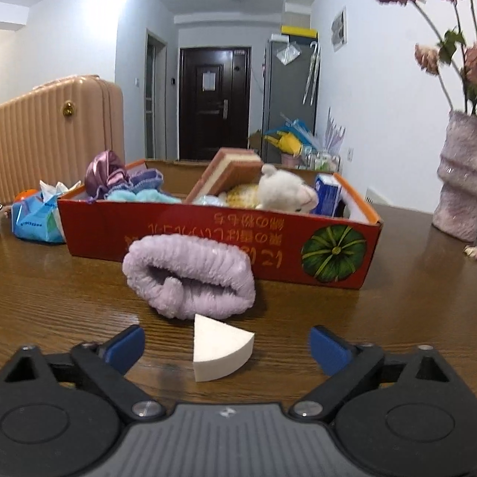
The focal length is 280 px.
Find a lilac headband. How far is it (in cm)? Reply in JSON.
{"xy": [191, 279], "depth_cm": 20.8}
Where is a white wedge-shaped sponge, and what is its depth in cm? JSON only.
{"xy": [219, 348], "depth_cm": 15.7}
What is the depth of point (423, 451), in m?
0.034
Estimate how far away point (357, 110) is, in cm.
139.2
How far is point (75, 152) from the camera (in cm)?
38.6
